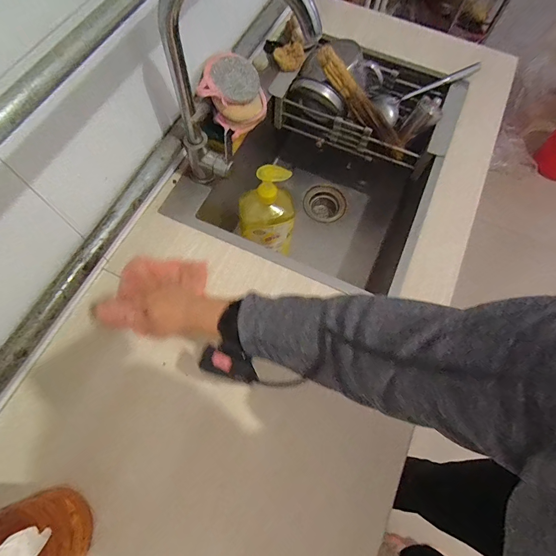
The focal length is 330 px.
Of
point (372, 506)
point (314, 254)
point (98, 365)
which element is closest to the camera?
point (372, 506)

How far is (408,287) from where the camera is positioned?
57.1 cm

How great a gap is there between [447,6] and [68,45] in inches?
68.77

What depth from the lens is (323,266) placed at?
82.9 cm

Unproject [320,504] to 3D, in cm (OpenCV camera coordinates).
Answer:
(5.7, 30.5, 45.0)

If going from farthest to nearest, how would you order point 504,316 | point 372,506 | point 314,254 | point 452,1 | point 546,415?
point 452,1, point 314,254, point 372,506, point 504,316, point 546,415

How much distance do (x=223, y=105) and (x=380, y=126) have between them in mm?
335

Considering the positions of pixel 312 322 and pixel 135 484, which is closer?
pixel 312 322

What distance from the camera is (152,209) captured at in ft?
1.970

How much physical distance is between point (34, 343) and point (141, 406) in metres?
0.165

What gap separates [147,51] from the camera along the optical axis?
17.90 inches

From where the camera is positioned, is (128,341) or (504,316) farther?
(128,341)

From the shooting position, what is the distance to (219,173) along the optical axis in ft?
1.881

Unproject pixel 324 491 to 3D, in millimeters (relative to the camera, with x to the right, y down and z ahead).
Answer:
(63, 292, 456)

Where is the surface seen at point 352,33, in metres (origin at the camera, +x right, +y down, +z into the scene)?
(0.183, -0.602, 0.823)

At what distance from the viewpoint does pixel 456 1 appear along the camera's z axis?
1.367 m

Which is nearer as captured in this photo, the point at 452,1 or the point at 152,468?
the point at 152,468

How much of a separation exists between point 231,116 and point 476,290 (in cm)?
196.6

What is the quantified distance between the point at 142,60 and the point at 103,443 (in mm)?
531

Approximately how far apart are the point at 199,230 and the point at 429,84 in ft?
2.053

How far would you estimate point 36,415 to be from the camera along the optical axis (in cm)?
47.5

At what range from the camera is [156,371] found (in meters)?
0.505

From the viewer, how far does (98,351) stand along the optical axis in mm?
506
